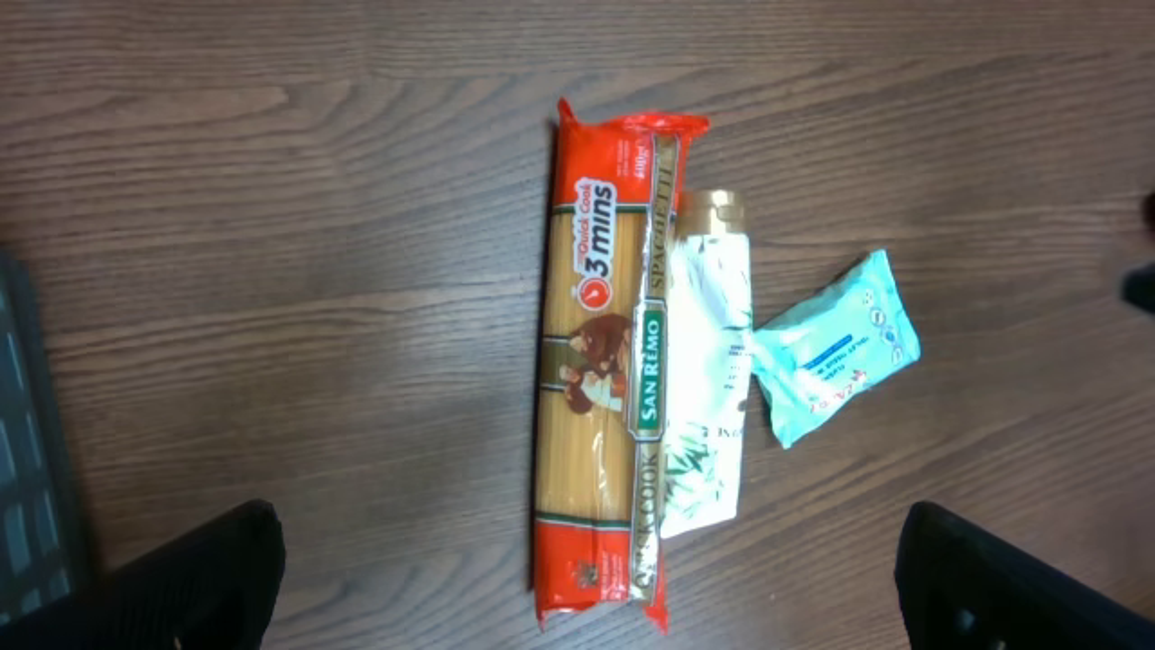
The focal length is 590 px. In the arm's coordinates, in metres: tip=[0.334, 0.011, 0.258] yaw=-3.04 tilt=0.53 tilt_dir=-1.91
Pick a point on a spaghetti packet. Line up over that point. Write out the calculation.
Spaghetti packet: at (600, 495)
Where the gripper would land: (468, 391)
Offset right in the picture ≈ 0.073 m
Offset up in the picture ≈ -0.058 m
Picture right, in the arm's axes = (cos(yaw), sin(yaw)) = (cos(-3.04), sin(-3.04)) = (-0.995, -0.101)
Picture up, in the arm's axes = (-sin(yaw), cos(yaw)) = (0.101, -0.995)
Move = offset right × picture right + offset up × picture up = 0.073 × (-0.995, -0.101) + (-0.058) × (0.101, -0.995) = (-0.078, 0.050) m
Goal = tip + move = (0.334, 0.011) + (-0.078, 0.050) = (0.256, 0.061) m
Length of the move = √((-0.078)² + 0.050²) = 0.093 m
Lined up to begin with (within 0.02 m)? 0.093 ≥ 0.02, so no
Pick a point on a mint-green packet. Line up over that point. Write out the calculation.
Mint-green packet: at (840, 342)
Where the gripper would land: (468, 391)
Offset right in the picture ≈ 0.239 m
Offset up in the picture ≈ 0.031 m
Picture right, in the arm's axes = (cos(yaw), sin(yaw)) = (cos(-3.04), sin(-3.04)) = (-0.995, -0.101)
Picture up, in the arm's axes = (-sin(yaw), cos(yaw)) = (0.101, -0.995)
Move = offset right × picture right + offset up × picture up = 0.239 × (-0.995, -0.101) + 0.031 × (0.101, -0.995) = (-0.235, -0.055) m
Goal = tip + move = (0.334, 0.011) + (-0.235, -0.055) = (0.099, -0.044) m
Length of the move = √((-0.235)² + (-0.055)²) = 0.241 m
Lined up to begin with (within 0.02 m)? 0.241 ≥ 0.02, so no
